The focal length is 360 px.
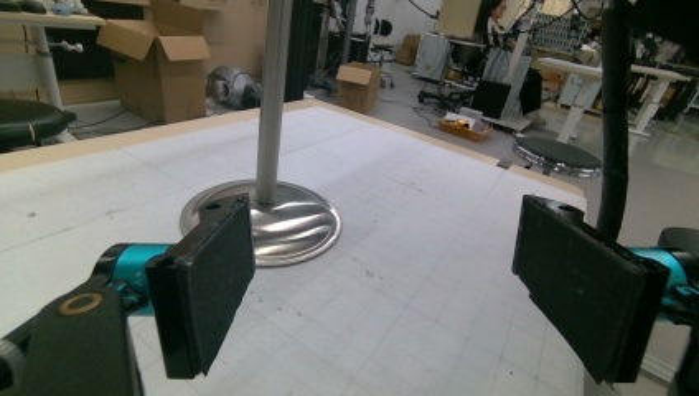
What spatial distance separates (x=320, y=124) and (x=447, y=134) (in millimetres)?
2600

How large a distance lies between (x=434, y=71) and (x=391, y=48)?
63.7 cm

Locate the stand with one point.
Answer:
(264, 218)

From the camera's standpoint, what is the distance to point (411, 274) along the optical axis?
305 mm

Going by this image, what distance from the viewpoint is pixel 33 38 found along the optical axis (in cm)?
149.3

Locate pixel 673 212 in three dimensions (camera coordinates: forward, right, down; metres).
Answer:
(2.265, 2.083, 0.099)

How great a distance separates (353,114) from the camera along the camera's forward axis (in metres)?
0.728

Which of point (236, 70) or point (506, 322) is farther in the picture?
point (236, 70)

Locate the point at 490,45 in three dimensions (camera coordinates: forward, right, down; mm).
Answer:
(3772, 1515, -1606)

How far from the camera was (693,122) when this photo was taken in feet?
13.030

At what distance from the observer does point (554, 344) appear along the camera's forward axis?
0.856ft

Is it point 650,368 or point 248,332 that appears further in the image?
point 650,368

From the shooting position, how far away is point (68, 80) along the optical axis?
2.120 meters

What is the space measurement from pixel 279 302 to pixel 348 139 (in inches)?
14.67

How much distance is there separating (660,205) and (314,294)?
2931mm

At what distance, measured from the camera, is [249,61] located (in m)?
2.929

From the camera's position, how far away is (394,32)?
4.630 meters

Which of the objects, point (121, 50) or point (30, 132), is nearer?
point (30, 132)
